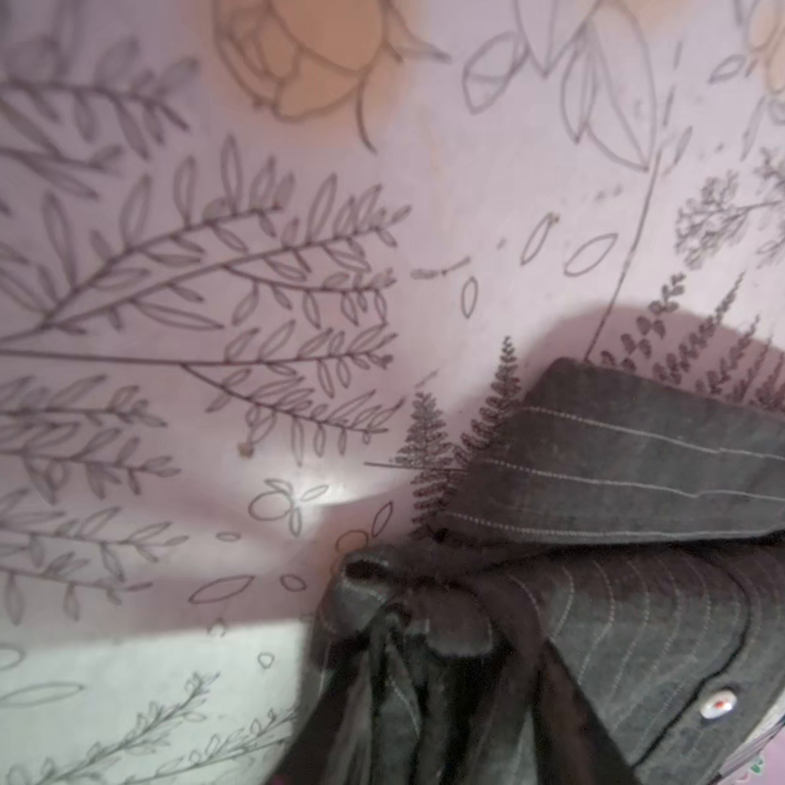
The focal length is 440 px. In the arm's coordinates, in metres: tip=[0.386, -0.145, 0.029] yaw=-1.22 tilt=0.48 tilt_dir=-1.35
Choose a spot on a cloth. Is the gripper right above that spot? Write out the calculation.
Cloth: at (605, 590)
Spot straight below the gripper: (450, 666)
Error right in the picture ≈ 0.039 m
Error up in the picture ≈ 0.004 m
Picture right, in the arm's axes = (cos(yaw), sin(yaw)) = (cos(-1.22), sin(-1.22)) = (0.344, -0.939)
Picture up, in the arm's axes = (-sin(yaw), cos(yaw)) = (0.939, 0.344)
Move = error right × picture right + error up × picture up = 0.039 × (0.344, -0.939) + 0.004 × (0.939, 0.344) = (0.017, -0.035) m
Goal = tip + move = (0.386, -0.145) + (0.017, -0.035) = (0.403, -0.180) m
Distance to move = √(0.017² + (-0.035)²) = 0.039 m
Lined up (within 0.02 m)? 0.039 ≥ 0.02, so no
